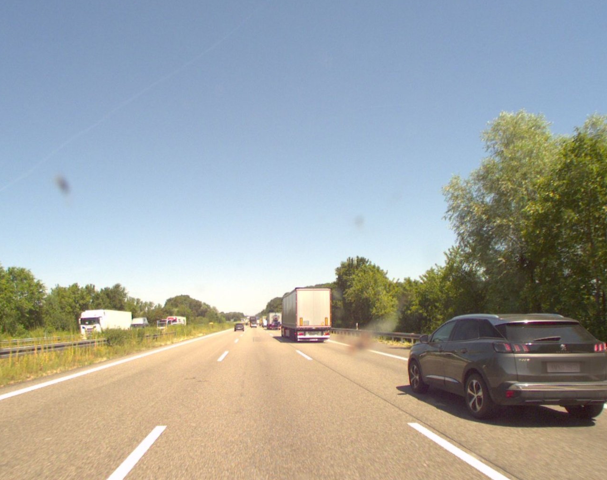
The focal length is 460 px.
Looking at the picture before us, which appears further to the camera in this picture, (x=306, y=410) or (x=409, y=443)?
(x=306, y=410)

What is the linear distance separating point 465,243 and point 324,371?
14.1 meters

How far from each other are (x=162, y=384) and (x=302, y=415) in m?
5.03

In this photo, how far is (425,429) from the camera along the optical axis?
6523 mm

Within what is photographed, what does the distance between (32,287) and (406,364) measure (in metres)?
60.0

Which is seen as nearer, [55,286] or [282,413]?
[282,413]

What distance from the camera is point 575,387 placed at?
5.69 meters

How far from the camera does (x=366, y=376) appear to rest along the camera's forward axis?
40.2 feet

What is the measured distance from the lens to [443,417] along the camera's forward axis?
710cm

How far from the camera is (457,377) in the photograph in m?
7.81

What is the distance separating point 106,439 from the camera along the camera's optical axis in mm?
5437

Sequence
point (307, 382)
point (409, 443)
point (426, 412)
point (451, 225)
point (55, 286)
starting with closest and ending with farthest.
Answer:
point (409, 443) < point (426, 412) < point (307, 382) < point (451, 225) < point (55, 286)

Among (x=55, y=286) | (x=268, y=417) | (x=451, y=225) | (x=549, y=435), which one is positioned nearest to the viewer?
(x=549, y=435)

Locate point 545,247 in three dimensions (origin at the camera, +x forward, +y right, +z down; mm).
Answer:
(20688, 9897, 490)

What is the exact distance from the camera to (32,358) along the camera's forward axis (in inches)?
571

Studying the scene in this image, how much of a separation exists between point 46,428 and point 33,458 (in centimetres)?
168

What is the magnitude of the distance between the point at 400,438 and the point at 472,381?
232 centimetres

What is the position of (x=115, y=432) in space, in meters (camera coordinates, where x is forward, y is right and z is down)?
(5.82, -2.65, 2.63)

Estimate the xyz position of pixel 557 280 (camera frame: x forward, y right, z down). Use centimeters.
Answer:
(2130, 1080, 189)

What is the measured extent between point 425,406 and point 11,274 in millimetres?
65079

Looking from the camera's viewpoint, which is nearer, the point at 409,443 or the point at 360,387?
the point at 409,443

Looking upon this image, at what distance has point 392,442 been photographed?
5575 mm

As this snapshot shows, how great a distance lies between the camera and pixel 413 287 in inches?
1439
